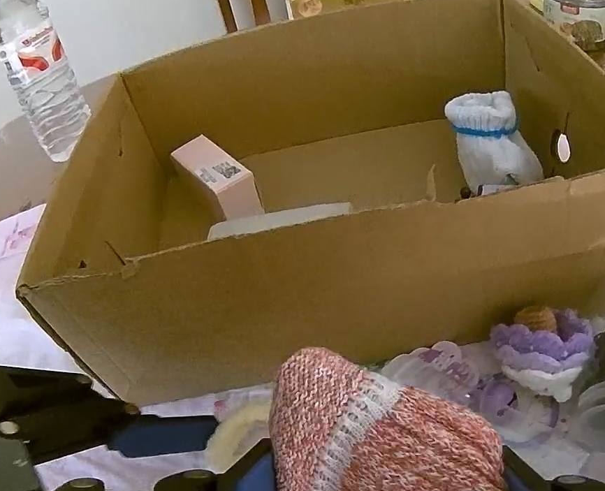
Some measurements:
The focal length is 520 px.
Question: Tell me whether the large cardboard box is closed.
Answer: No, the large cardboard box is open at the top.

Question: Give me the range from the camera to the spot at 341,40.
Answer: about 13.8 in

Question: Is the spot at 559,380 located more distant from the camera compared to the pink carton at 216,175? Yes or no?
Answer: no

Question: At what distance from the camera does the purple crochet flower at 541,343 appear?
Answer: about 7.7 in

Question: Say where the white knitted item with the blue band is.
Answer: It is inside the open cardboard box, on the right side.

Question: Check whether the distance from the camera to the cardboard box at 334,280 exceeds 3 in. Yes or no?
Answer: yes

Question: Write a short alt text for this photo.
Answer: A robot gripper holds a reddish knitted item in front of an open cardboard box on a table.

